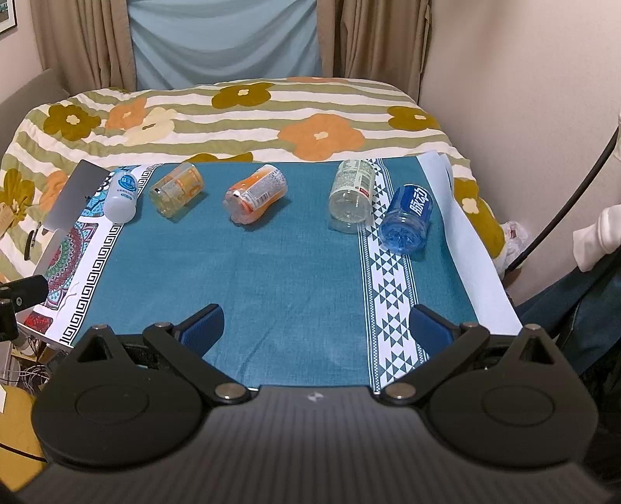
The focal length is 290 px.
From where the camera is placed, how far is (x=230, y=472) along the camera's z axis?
34mm

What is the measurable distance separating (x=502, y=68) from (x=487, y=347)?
3.455ft

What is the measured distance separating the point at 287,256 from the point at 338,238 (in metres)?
0.077

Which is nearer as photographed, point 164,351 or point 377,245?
point 164,351

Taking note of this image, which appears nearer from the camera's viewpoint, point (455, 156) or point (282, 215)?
point (282, 215)

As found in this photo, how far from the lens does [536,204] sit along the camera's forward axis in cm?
67.4

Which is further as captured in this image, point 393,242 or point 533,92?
point 533,92

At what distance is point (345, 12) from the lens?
1142 mm

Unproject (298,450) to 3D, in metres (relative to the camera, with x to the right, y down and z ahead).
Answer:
(-0.003, 0.037, 0.040)

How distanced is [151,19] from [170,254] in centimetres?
160.6

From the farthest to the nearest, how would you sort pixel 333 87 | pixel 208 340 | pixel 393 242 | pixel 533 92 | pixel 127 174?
pixel 333 87, pixel 533 92, pixel 127 174, pixel 393 242, pixel 208 340

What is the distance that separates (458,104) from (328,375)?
119.9 cm

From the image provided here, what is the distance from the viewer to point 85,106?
103.6cm

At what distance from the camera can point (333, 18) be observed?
116.1 cm

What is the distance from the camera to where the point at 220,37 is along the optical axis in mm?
1273

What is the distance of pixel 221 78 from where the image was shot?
4.829ft

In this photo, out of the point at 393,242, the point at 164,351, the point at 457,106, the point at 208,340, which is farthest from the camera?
the point at 457,106

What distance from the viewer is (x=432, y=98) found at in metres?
1.246

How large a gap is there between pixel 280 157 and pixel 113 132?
84.5 cm

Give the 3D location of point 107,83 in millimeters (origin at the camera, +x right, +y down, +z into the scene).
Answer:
(-1231, -924, 1209)

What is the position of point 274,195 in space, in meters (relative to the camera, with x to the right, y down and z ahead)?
(-0.058, -0.062, 0.420)

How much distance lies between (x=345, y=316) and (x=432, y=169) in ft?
1.118

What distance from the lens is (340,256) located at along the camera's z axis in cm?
39.2
